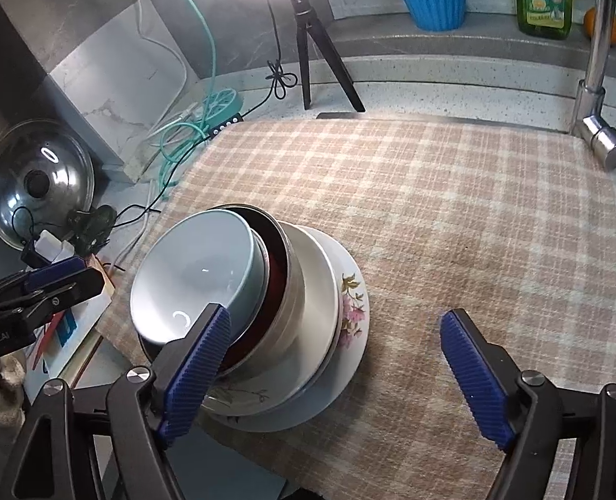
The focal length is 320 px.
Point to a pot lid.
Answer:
[40, 186]

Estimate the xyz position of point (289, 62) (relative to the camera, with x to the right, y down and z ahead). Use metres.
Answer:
(-0.043, -0.371, 0.572)

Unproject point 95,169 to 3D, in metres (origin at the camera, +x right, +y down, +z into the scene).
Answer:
(-0.557, -0.195, 0.692)

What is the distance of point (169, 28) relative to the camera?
588mm

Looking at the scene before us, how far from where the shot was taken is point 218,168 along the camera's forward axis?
482 millimetres

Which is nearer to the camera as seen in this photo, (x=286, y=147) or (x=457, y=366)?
(x=457, y=366)

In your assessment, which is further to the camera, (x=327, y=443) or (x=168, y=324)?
(x=327, y=443)

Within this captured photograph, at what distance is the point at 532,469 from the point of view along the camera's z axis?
0.144 feet

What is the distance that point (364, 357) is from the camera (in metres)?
0.27

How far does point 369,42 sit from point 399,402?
52.6 cm

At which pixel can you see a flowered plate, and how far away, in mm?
[350, 312], 264 mm

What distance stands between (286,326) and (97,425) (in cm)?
15.0

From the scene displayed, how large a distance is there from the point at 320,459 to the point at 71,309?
469 millimetres

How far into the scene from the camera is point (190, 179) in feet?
1.61

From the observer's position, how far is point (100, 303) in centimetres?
42.8

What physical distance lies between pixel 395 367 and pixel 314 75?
21.10 inches

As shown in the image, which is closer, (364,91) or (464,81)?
(464,81)

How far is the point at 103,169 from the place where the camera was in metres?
0.67

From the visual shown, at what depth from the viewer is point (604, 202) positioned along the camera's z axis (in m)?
0.23
